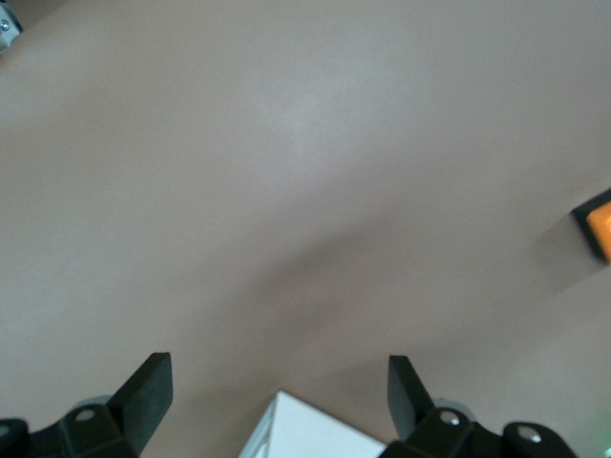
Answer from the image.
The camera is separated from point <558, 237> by 47 centimetres.
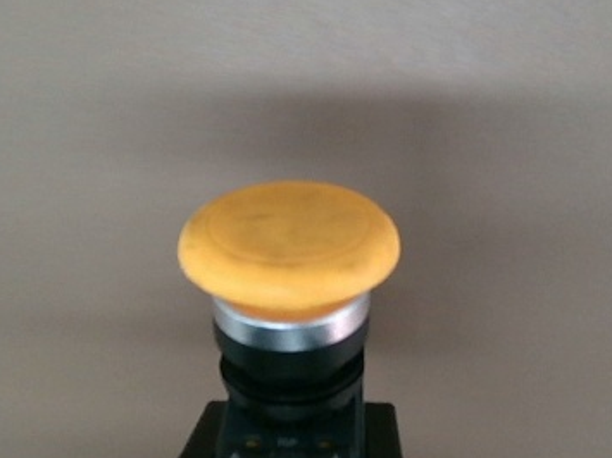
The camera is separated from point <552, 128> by 27 centimetres.
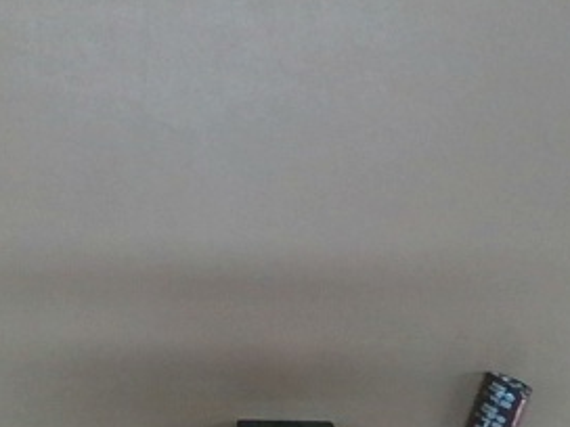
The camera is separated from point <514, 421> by 58 centimetres.
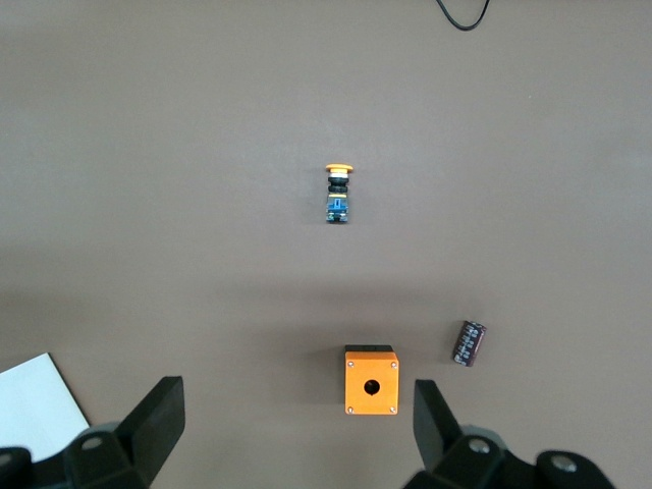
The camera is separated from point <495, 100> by 56 centimetres.
